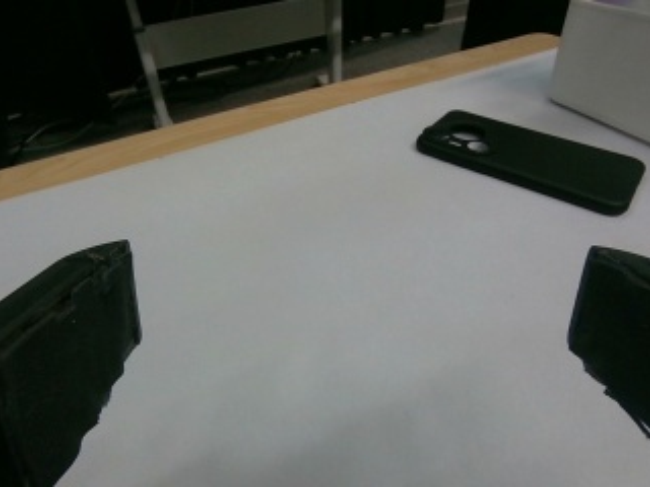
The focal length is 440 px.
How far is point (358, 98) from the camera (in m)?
0.503
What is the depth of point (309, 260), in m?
0.279
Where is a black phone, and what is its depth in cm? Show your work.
Position in the image: (533, 159)
Endpoints: (423, 132), (634, 190)
Span in pixels = sqrt((634 - 423)^2 + (190 - 132)^2) = 219 px
Actual span: about 15.8 cm
Depth = focal length * actual span / span in pixels = 440 * 15.8 / 219 = 31.7 cm
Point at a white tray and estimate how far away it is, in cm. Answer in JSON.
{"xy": [644, 78], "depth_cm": 34.9}
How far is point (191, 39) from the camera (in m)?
1.559
